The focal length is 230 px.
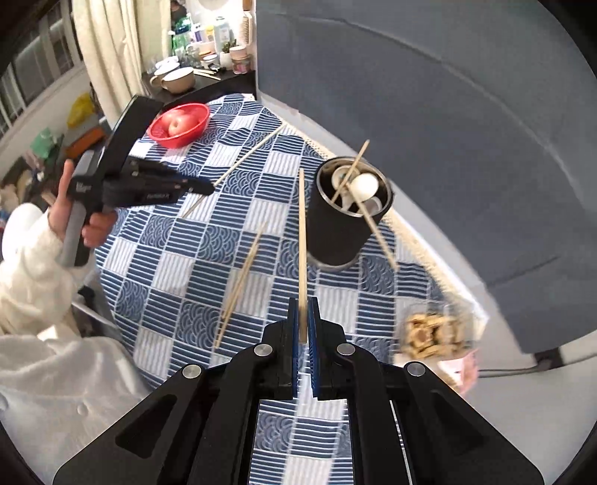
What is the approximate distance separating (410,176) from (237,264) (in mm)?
390

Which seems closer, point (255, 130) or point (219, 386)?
point (219, 386)

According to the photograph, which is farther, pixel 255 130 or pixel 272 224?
pixel 255 130

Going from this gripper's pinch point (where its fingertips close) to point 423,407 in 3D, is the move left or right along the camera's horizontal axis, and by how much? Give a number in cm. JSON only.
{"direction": "right", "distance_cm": 3.5}

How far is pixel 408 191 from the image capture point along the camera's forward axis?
459mm

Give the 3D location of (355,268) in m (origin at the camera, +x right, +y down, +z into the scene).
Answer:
(0.102, 0.035, 0.397)

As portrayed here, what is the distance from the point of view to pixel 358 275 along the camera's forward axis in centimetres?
38.9

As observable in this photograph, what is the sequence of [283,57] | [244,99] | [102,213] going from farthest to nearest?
[244,99], [283,57], [102,213]

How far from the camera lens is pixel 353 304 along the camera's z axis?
369 millimetres

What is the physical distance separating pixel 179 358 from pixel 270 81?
782 millimetres

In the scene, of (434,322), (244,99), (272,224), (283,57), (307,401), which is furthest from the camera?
(244,99)

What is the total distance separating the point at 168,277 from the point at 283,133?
0.439 metres

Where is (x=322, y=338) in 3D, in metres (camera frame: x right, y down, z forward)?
(0.010, 0.037, 0.089)

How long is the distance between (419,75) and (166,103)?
27.02 inches

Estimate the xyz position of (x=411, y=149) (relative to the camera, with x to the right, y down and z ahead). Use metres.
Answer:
(0.226, -0.196, 0.387)

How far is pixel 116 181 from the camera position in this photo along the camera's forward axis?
150mm

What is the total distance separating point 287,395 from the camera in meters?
0.066

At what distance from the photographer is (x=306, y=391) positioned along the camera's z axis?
0.995 ft

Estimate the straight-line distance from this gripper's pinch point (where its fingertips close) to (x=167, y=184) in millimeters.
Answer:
179

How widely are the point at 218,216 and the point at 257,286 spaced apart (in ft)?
0.530

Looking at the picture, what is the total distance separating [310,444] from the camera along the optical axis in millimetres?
262

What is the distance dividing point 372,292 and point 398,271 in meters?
0.071

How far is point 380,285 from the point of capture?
0.387 meters

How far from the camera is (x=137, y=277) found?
0.360m

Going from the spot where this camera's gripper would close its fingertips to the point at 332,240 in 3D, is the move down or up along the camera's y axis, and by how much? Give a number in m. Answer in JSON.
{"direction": "up", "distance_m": 0.048}

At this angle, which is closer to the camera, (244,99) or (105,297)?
(105,297)

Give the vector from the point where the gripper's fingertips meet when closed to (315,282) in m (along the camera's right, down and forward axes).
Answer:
(0.028, 0.021, 0.253)
